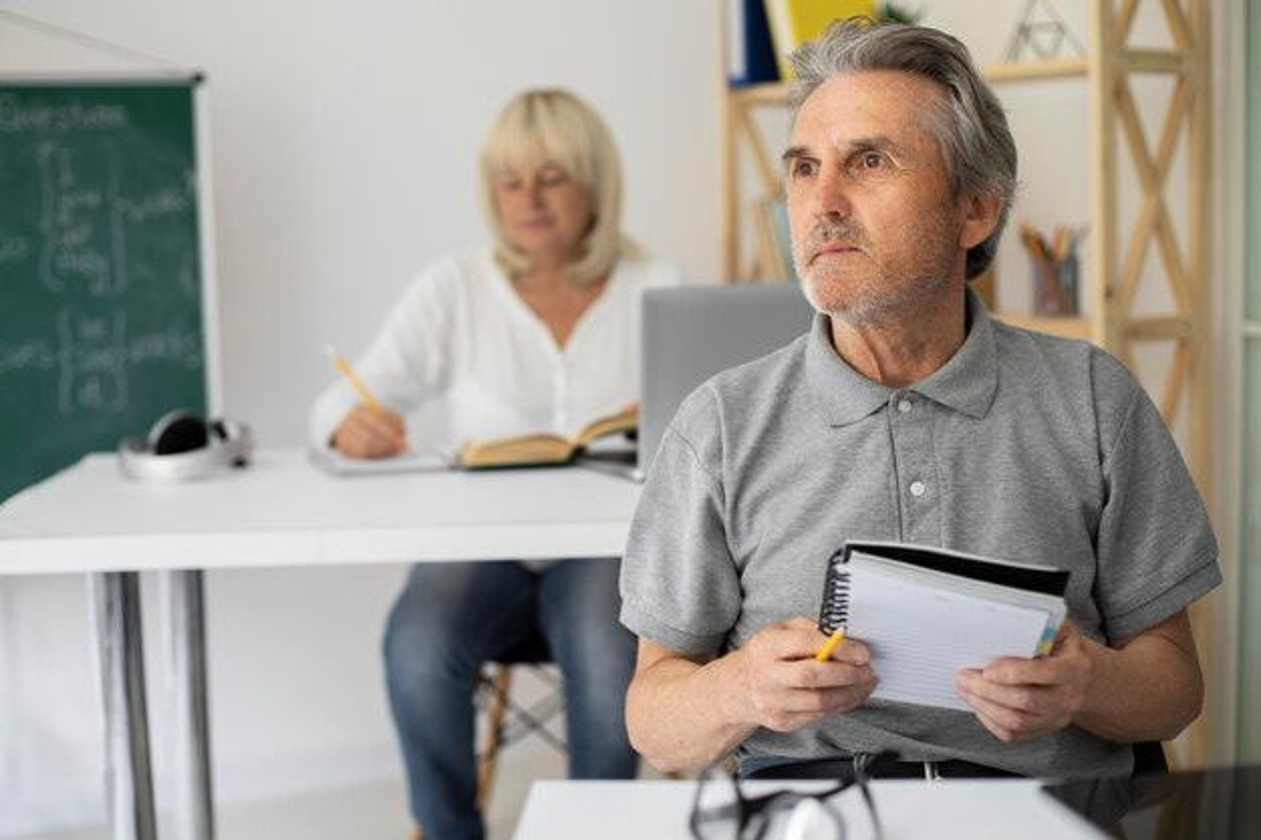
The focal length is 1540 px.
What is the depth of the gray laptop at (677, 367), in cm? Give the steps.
Edge pixels: (584, 465), (787, 283)
Real size ≈ 32.6 cm
Size in the image = sqrt((787 - 584)^2 + (465 - 283)^2) = 273 px
Distance from the camera = focal length * real size / size in the image = 1540 * 32.6 / 273 = 183.9 cm
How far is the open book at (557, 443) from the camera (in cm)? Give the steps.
Edge pixels: (460, 467), (637, 426)
Real size ≈ 25.8 cm
Size in the image = sqrt((637 - 460)^2 + (467 - 426)^2) = 182 px
Distance from the camera = focal length * real size / size in the image = 1540 * 25.8 / 182 = 218.3 cm
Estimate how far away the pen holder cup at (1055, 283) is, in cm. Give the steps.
Edge pixels: (1050, 258), (1050, 316)
Real size ≈ 10.6 cm
Size in the image = 316 - 258 = 58 px
Distance from the camera = focal length * real size / size in the image = 1540 * 10.6 / 58 = 281.4 cm
